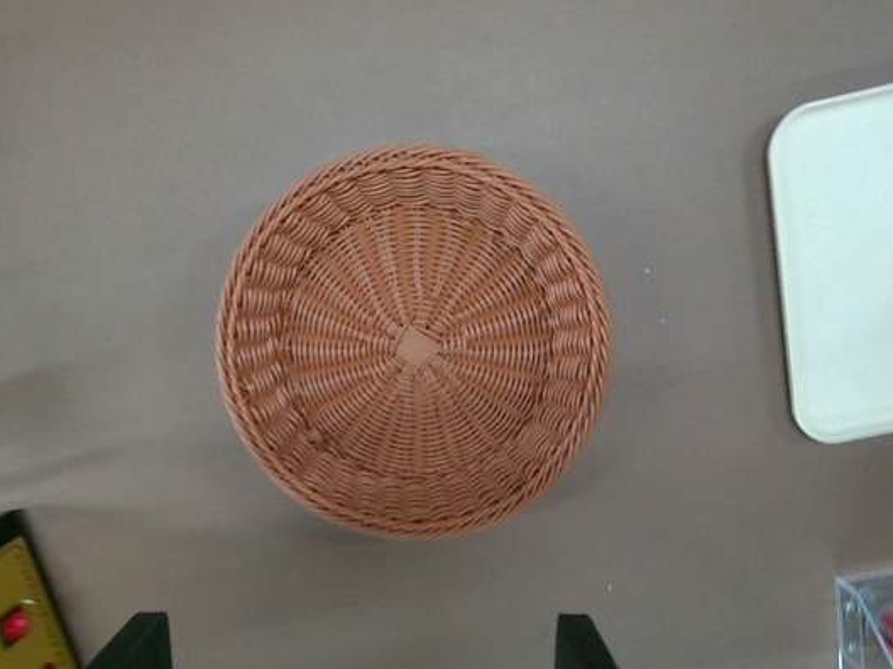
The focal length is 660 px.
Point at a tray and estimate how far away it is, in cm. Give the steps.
Location: (871, 255)
Endpoints: (860, 92), (860, 438)
Size in the image = 438 - 92 = 346 px
Real size ~ 27.0 cm
Depth = focal length * real size / size in the image = 660 * 27.0 / 346 = 51.5 cm
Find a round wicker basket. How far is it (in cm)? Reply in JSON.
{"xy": [413, 338], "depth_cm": 53.1}
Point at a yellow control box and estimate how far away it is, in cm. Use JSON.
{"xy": [7, 615], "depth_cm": 53.3}
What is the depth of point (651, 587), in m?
0.580
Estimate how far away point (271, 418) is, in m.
0.522
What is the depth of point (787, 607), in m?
0.580
